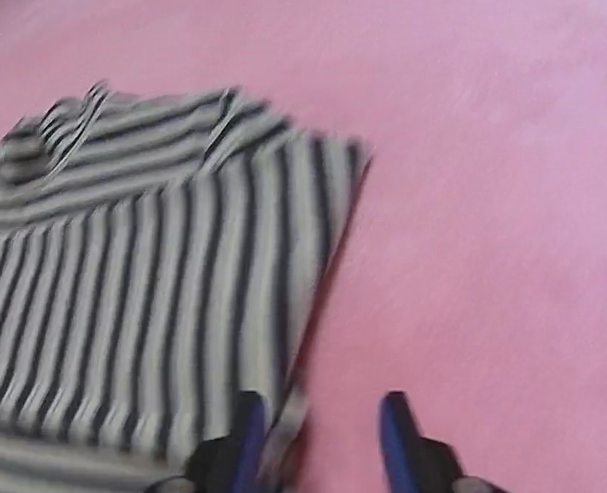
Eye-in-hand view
(1) Is the spot at 537,182 nearer to the camera than the spot at 474,98, or the other way round?
A) the spot at 537,182
B) the spot at 474,98
Solution: A
(2) How far away from the viewer does the spot at 467,229 sit?
A) 0.201 m
B) 1.601 m
C) 0.402 m
D) 0.802 m
Solution: A
(3) Checking: how far is the spot at 21,322 from my camera right now?
A) 0.540 m
B) 0.346 m
C) 0.843 m
D) 0.222 m
Solution: D
(4) What distance is there between the spot at 537,182 and the spot at 12,432?
A) 0.169 m
B) 0.547 m
C) 0.304 m
D) 0.094 m
Solution: C
